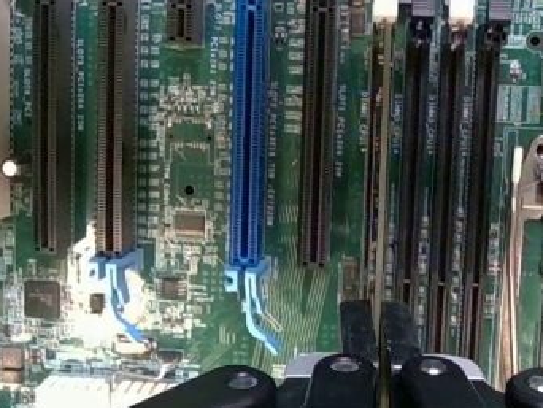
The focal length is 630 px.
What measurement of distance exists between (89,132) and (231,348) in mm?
80

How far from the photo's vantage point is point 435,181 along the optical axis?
7.21 inches

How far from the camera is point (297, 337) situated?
199mm

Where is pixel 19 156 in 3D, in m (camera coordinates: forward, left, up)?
(0.197, 0.077, 0.015)

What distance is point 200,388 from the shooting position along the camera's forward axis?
10.6 centimetres

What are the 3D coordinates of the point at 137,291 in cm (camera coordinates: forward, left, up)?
(20.4, 4.2, -2.7)

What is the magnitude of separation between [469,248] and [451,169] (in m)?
0.025

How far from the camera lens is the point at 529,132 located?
178mm

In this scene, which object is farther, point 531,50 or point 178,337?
point 178,337

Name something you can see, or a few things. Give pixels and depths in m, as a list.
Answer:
- long thin green ram stick (373, 154): 0.184 m

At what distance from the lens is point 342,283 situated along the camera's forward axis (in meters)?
0.194

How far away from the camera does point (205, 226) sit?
19.7cm

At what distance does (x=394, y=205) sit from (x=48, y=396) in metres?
0.122

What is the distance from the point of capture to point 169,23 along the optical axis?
0.182m

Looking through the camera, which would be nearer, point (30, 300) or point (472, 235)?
point (472, 235)

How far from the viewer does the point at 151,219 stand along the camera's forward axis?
0.199 metres

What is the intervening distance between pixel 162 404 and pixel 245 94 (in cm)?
10.2
